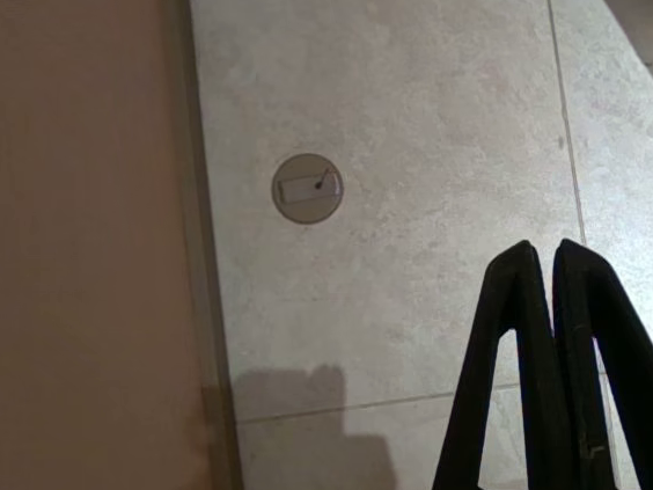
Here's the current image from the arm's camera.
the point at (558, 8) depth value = 25.1 in
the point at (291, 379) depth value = 24.8 in
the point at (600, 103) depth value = 24.3 in
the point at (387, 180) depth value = 25.2 in
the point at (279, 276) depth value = 25.3 in
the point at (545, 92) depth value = 24.7 in
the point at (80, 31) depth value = 19.2 in
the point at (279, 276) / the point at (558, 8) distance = 12.8 in
